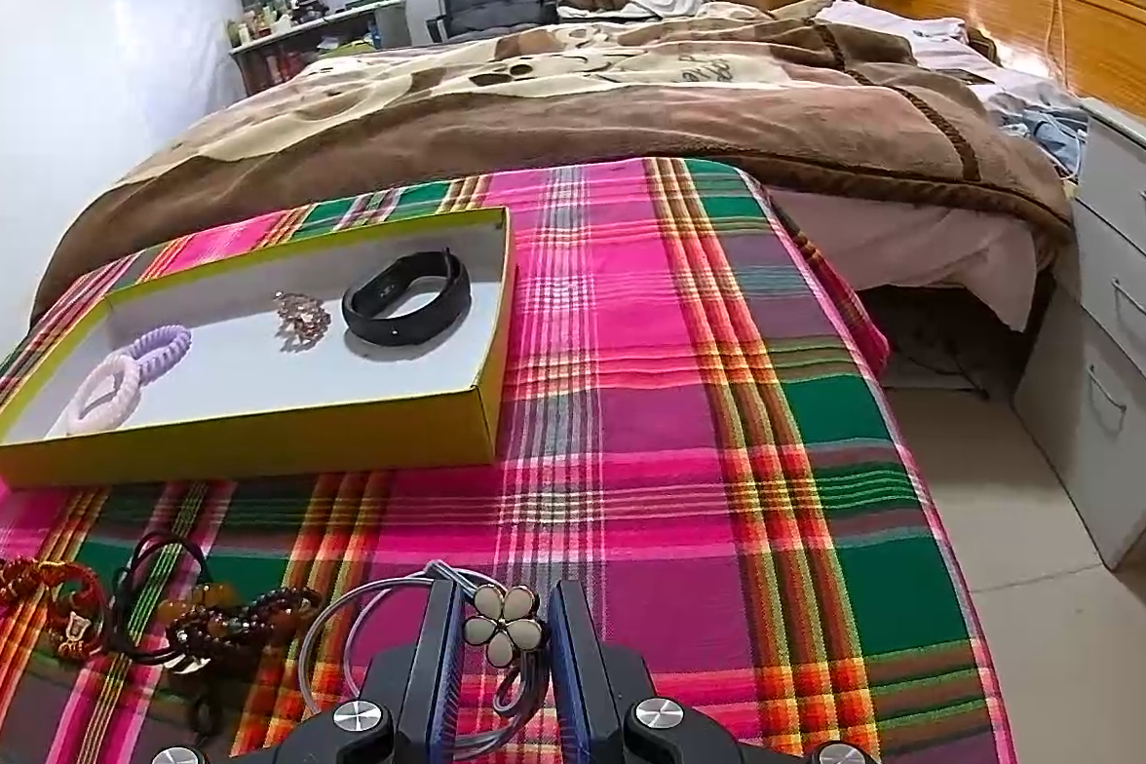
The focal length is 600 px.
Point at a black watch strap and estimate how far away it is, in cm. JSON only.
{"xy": [420, 324], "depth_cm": 25.8}
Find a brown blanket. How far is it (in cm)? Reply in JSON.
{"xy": [832, 109], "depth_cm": 63.2}
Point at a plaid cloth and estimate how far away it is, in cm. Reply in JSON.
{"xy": [691, 373], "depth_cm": 22.1}
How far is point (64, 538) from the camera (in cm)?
21.5
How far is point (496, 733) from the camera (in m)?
0.12
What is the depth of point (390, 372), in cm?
25.1
